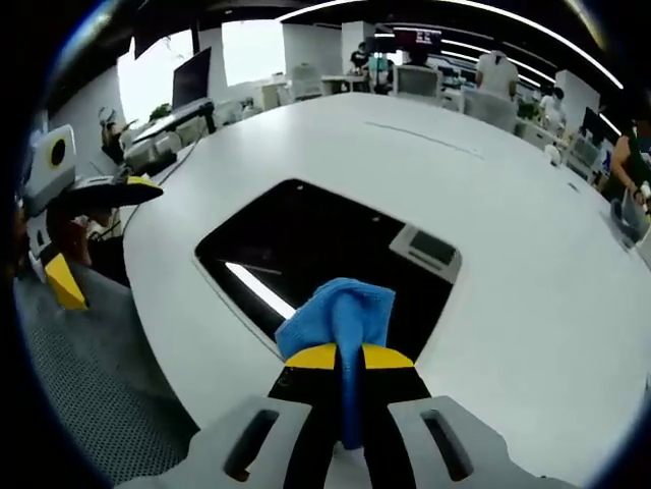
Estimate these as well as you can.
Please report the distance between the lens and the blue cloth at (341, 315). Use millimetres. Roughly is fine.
Around 117 mm.

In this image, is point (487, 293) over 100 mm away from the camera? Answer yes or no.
yes

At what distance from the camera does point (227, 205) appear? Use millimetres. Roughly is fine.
Depth: 248 mm.

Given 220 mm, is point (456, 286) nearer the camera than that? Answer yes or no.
yes

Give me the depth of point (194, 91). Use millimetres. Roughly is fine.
The depth is 509 mm.

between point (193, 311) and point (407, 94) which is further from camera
That would be point (407, 94).

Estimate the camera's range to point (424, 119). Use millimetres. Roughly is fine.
The camera is 546 mm from point (424, 119).

